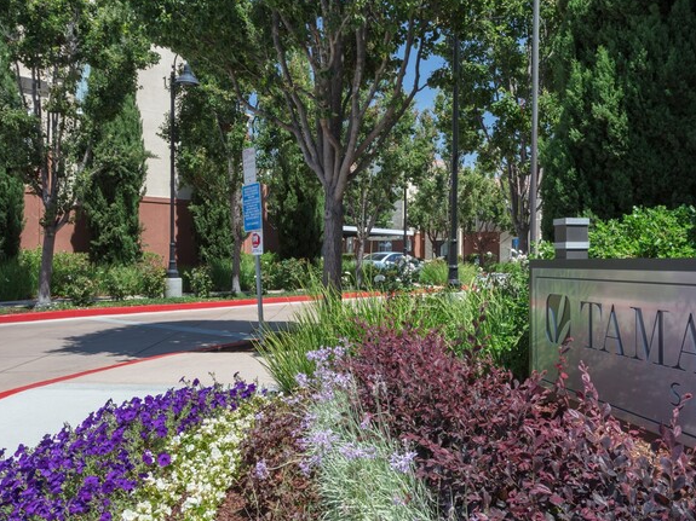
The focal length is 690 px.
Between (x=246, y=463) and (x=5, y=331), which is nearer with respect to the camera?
(x=246, y=463)

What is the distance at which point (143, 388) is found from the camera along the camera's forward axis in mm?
8001

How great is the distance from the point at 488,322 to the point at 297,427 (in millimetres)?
2155

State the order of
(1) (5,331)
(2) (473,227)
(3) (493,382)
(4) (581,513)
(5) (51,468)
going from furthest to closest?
(2) (473,227) → (1) (5,331) → (5) (51,468) → (3) (493,382) → (4) (581,513)

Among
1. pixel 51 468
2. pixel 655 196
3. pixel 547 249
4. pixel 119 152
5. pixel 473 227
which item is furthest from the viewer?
pixel 473 227

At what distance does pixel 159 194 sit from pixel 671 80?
70.8 feet

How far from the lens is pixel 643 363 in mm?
3870

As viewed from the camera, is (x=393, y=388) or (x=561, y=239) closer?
(x=393, y=388)

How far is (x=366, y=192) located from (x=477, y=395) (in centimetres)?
2809

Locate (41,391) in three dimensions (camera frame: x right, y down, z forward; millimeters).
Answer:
(-3437, 1483, 8197)

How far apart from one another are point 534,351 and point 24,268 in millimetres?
20309

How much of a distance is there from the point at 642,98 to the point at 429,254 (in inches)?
2154

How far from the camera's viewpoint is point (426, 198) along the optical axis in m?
42.3

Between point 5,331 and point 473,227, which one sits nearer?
point 5,331

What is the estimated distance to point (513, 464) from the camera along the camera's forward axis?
255cm

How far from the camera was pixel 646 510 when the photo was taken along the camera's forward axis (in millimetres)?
1819

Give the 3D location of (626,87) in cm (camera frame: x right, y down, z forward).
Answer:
(339, -210, 815)

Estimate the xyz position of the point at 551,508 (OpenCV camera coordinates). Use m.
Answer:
(0.72, 0.87, 2.37)

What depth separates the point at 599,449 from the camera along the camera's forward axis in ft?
7.27

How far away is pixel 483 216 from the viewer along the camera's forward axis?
4522cm

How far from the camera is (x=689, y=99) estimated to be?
796cm

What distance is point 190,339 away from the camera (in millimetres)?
13927

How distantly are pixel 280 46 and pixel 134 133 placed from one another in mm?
12574
